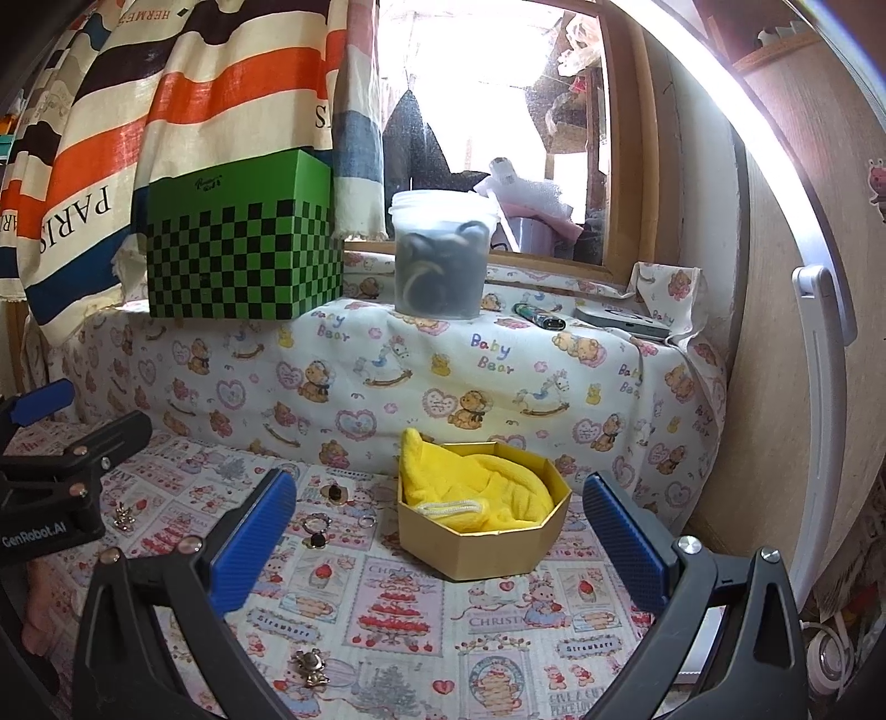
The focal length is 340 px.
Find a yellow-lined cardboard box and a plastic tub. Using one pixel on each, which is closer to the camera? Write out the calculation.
Yellow-lined cardboard box: pixel (472, 556), depth: about 17.8 cm
Plastic tub: pixel (444, 231), depth: about 24.8 cm
Comparison: 17.8 < 24.8
Closer: yellow-lined cardboard box
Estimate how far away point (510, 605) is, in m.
0.165
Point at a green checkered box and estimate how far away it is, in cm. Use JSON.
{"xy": [238, 236], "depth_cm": 21.3}
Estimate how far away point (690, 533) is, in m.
0.262
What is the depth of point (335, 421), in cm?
28.3
